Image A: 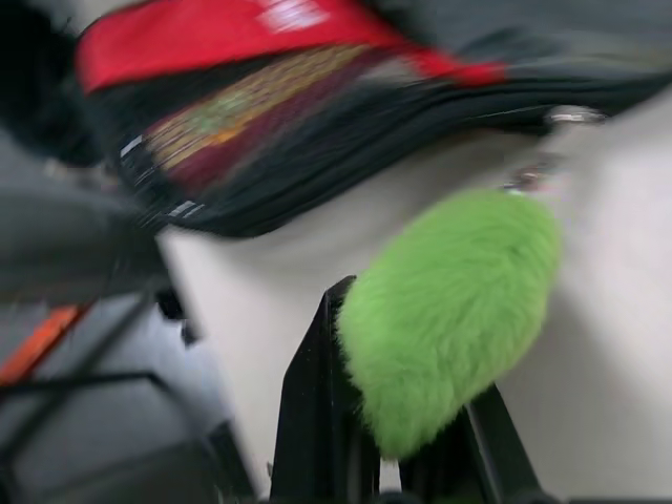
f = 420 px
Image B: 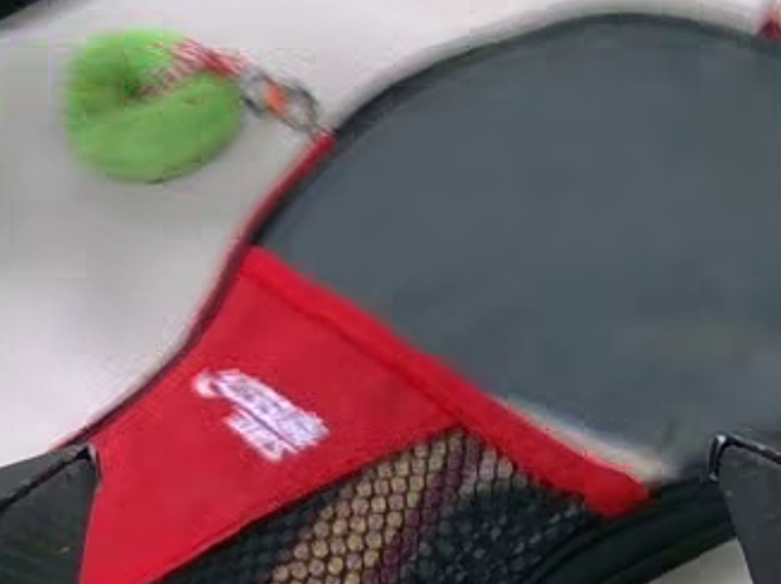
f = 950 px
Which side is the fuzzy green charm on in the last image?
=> Left
